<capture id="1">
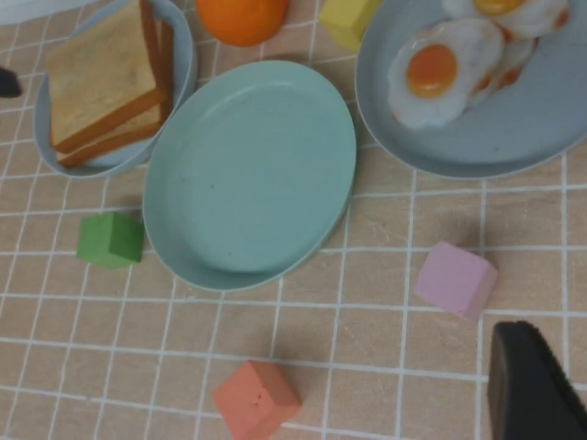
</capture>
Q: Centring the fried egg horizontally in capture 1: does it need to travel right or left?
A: left
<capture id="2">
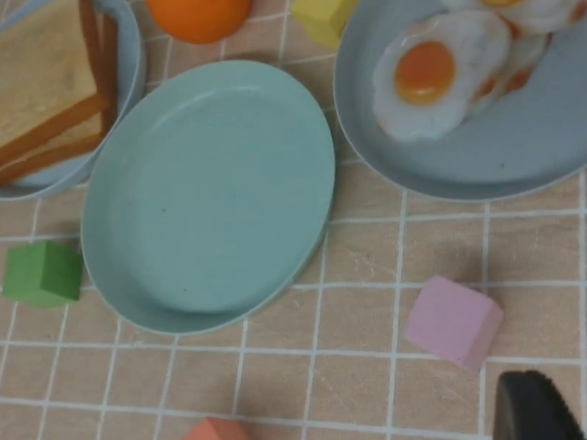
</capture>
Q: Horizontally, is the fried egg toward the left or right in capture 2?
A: right
